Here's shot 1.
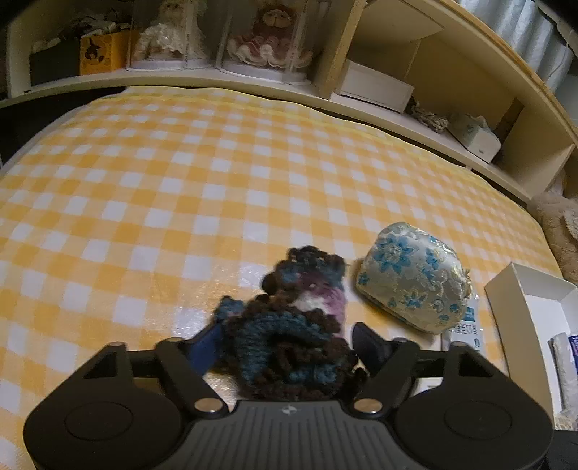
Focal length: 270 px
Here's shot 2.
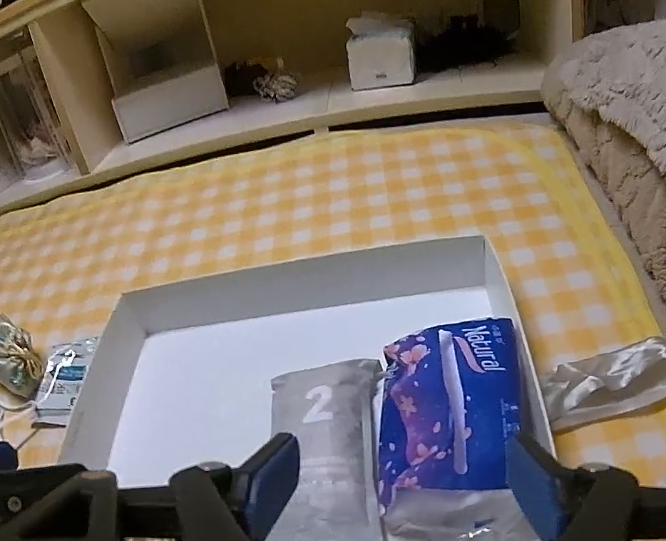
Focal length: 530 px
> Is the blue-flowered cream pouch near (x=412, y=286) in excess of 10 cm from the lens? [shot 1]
yes
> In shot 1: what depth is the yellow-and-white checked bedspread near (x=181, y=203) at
20.3 cm
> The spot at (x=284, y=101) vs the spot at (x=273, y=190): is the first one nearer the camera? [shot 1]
no
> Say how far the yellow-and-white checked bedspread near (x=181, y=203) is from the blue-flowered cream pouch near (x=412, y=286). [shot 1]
18.9 cm
